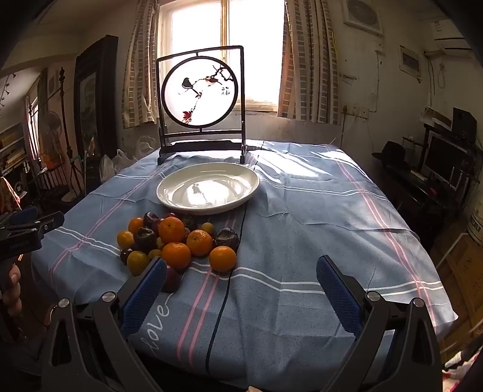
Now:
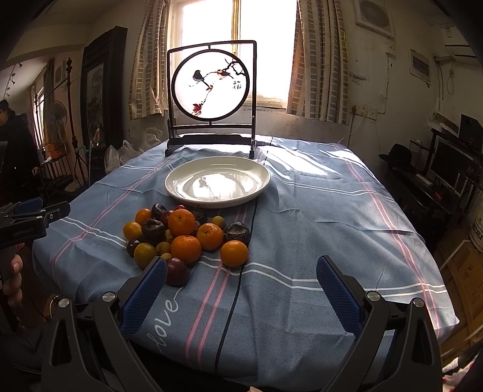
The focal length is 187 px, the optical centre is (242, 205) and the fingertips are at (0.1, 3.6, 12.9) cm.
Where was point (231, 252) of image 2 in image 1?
[219, 257]
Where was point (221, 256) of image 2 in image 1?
[210, 261]
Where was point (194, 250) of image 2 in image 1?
[184, 256]
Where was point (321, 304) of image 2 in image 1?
[309, 306]
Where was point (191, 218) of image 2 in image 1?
[181, 226]
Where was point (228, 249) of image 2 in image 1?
[216, 255]
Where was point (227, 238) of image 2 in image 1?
[216, 243]
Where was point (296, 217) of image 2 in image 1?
[285, 221]
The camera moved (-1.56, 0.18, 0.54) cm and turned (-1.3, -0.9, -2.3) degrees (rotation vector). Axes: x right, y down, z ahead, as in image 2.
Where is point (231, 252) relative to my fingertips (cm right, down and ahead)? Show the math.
Match in image 1: (219, 257)
Lens distortion: small
With the camera's turn undone = (219, 257) rotated by (1.3, 0.9, 2.3) degrees = (220, 251)
Shift in x = 220 − 231 = -11 px
Pixels from centre = 220 − 242 = -22 px
Depth = (focal length × move right − pixels from centre × move ahead) / shift = (187 × (-1.56) − (-22) × 0.54) / (-11) = (-291.72 − (-11.88)) / (-11) = -279.84 / (-11) = 25.4 cm
Right of the camera ≈ -1.5 cm
Down from the camera ≈ 6.6 cm
From the fingertips = (right, down, depth) − fingertips = (-1.5, 6.6, 25.4) − (0.1, 3.6, 12.9) = (-1.6, 3.0, 12.5) cm
Between the fingers? no
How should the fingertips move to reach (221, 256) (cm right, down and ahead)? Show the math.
Match in image 1: (210, 261)
Lens distortion: too large to triangulate
Depth ≈ 24.9 cm
Right of the camera ≈ -3.0 cm
Down from the camera ≈ 7.0 cm
From the fingertips = (right, down, depth) − fingertips = (-3.0, 7.0, 24.9) − (0.1, 3.6, 12.9) = (-3.1, 3.4, 12.0) cm
Between the fingers? no
